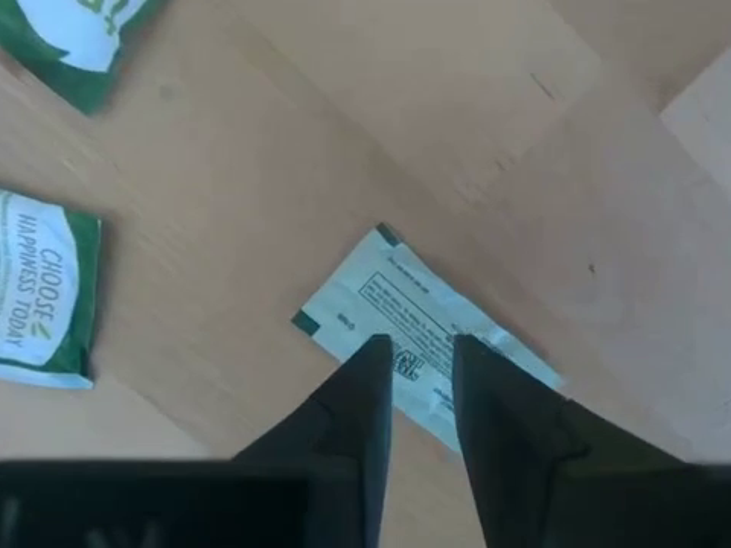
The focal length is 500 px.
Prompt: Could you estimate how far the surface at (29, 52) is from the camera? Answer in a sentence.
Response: From the lens, the surface at (29, 52) is about 11.9 cm away.

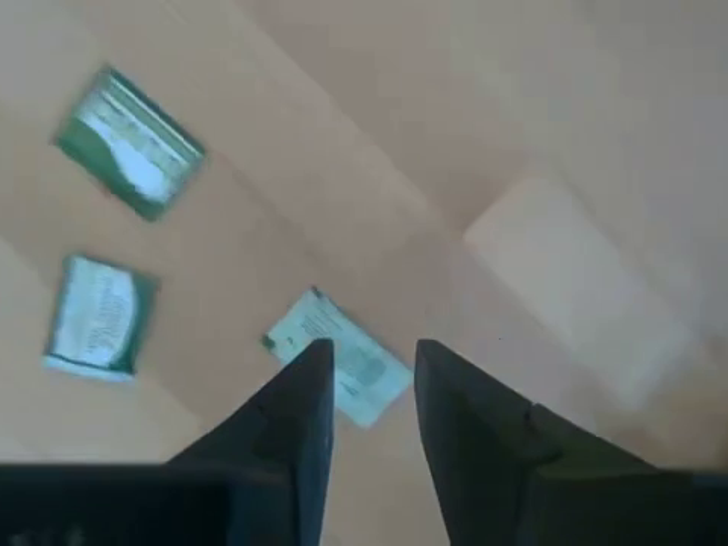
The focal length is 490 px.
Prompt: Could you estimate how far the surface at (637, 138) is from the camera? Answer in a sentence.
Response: From the lens, the surface at (637, 138) is about 20.4 cm away.

